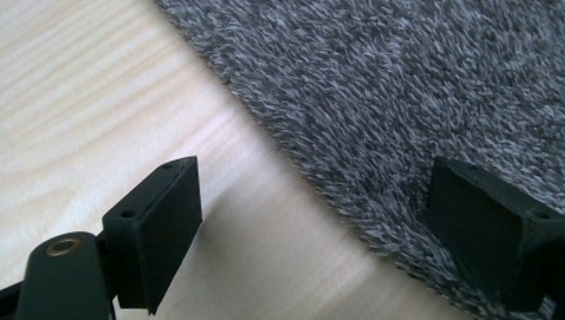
Relative to the camera, the spot at pixel (153, 223) sits at a depth of 6.6 cm.
The depth at the spot at pixel (15, 60) is 13.8 cm.
Between the spot at pixel (272, 254) and the spot at pixel (293, 21), the one lying at greater depth is the spot at pixel (293, 21).
Between the spot at pixel (77, 101) and the spot at pixel (289, 125), the lens is nearest to the spot at pixel (289, 125).
